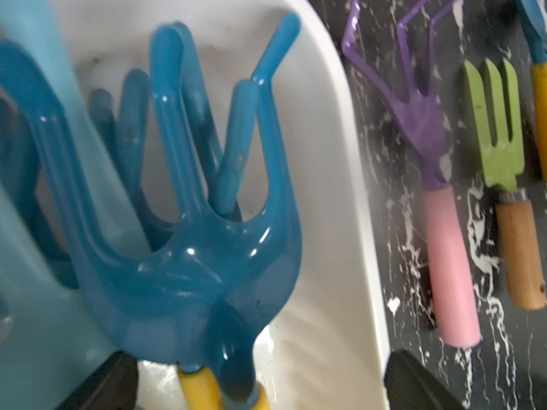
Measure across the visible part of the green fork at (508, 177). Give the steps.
Real size ~ 18.1 cm
Edges: (488, 59), (532, 310)
Size in the image = sqrt((532 - 488)**2 + (310 - 59)**2) = 255 px
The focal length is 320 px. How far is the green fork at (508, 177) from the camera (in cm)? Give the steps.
Distance = focal length * real size / size in the image = 320 * 18.1 / 255 = 22.7 cm
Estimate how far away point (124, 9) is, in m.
0.098
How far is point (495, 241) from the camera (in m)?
0.255
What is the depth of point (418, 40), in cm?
20.8
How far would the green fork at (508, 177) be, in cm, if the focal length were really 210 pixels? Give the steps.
Distance = focal length * real size / size in the image = 210 * 18.1 / 255 = 14.9 cm
